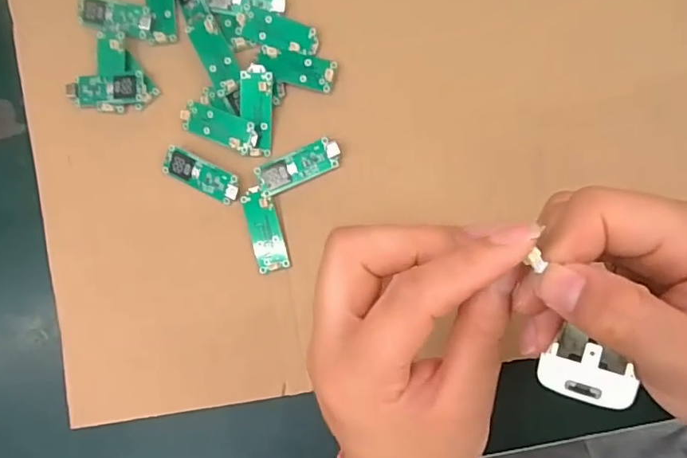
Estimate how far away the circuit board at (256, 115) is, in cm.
31.8
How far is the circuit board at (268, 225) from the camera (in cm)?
32.2
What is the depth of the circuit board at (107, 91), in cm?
33.6
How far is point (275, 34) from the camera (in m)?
0.319
